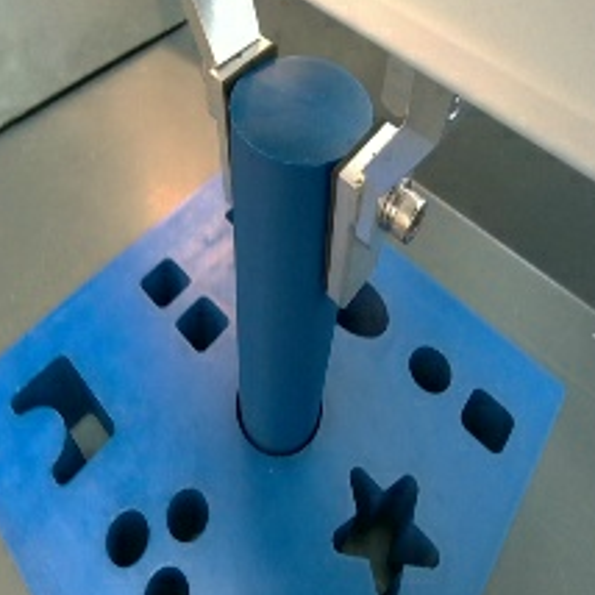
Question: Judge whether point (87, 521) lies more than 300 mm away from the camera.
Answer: No

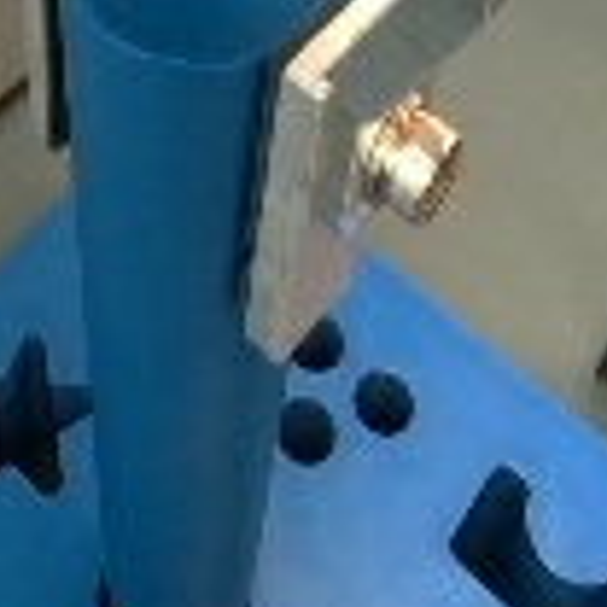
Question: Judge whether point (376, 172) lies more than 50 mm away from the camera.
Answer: Yes

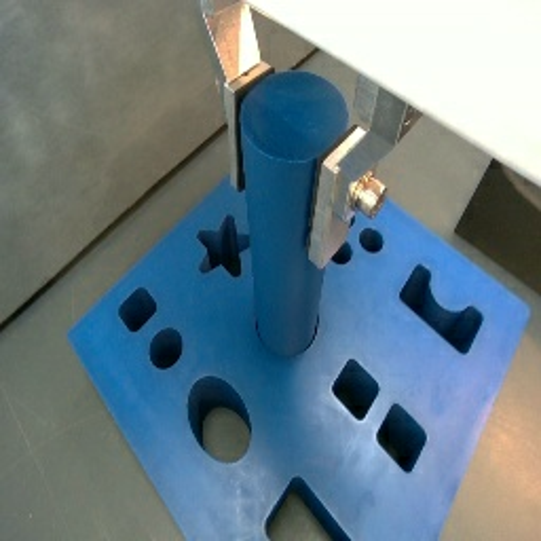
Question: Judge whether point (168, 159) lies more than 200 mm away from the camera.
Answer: Yes

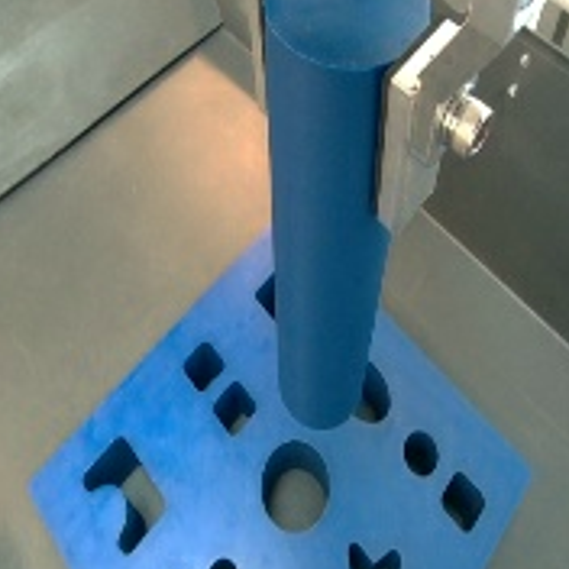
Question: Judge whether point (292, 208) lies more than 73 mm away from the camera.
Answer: Yes

